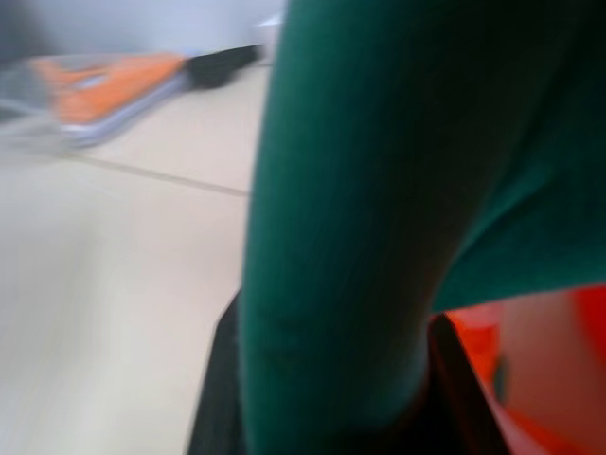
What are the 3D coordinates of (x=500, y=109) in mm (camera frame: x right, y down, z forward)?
(26, -15, 47)

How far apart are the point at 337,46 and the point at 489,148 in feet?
0.078

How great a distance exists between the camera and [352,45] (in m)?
0.044

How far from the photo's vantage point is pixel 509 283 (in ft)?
0.222

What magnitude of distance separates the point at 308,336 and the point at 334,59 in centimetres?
3.7

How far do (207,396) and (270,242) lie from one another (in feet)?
0.092

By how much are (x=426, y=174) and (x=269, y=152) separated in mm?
22

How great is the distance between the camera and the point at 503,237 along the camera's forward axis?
0.062 metres

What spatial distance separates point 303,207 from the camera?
5.0 cm

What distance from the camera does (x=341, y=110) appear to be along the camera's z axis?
0.154 ft

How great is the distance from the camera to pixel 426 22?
0.137 ft

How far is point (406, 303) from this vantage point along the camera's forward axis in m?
0.054

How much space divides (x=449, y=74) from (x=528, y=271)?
1.61 inches

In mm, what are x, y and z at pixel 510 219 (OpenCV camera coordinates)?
(35, -1, 61)

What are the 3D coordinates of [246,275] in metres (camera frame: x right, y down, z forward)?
(-0.008, 0.007, 0.057)

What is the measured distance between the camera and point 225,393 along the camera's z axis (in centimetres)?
5.8

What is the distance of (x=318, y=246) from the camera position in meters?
0.050
